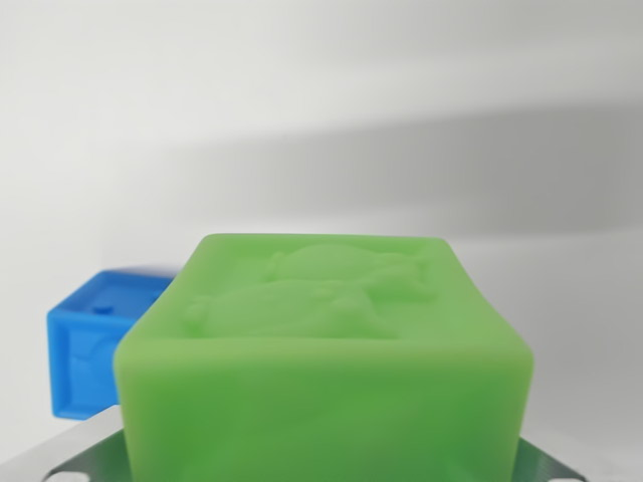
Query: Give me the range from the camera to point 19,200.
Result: 258 millimeters.
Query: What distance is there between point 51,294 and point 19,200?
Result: 52 millimeters.
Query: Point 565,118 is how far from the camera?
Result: 241 millimeters.
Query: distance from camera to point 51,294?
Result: 272 millimeters.
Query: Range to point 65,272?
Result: 268 millimeters.
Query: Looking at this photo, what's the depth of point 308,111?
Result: 242 millimeters.
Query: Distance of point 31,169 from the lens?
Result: 253 millimeters.
